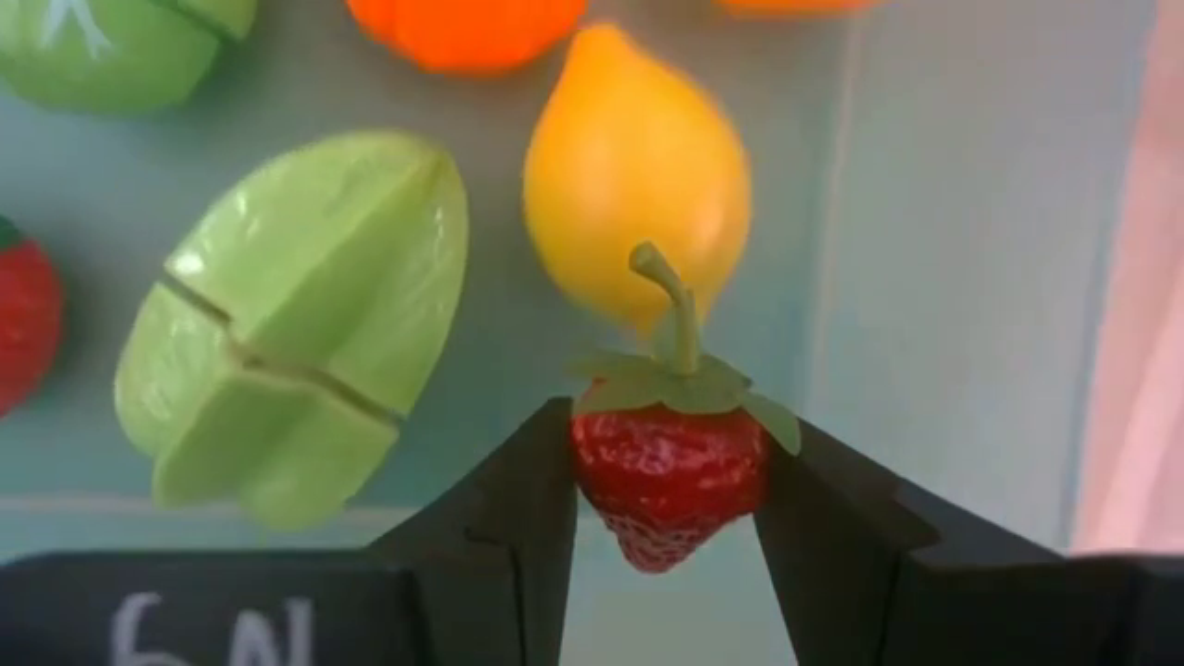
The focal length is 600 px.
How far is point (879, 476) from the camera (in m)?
0.072
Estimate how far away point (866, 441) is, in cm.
16.5
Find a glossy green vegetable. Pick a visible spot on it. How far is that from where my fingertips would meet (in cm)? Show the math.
Where the fingertips would meet: pixel (648, 430), depth ≈ 10.9 cm
Glossy green vegetable: pixel (293, 322), depth ≈ 10.2 cm
Ahead = object depth - fingertip depth = 10.2 - 10.9 = -0.7 cm
Right of the fingertips ≈ -6.1 cm
Down from the fingertips ≈ -1.9 cm
Straight-line distance = sqrt(ahead^2 + right^2 + down^2) = sqrt((-0.7)^2 + (-6.1)^2 + (-1.9)^2) = 6.4 cm
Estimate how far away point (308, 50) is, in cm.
13.4
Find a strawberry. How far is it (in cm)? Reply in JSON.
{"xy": [676, 431], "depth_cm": 8.7}
